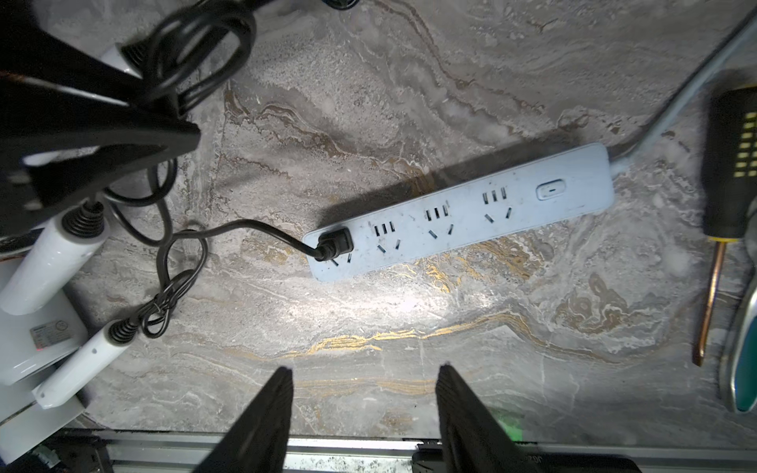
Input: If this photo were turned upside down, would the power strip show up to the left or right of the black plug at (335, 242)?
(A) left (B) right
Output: A
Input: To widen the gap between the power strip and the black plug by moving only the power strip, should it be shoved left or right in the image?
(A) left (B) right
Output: B
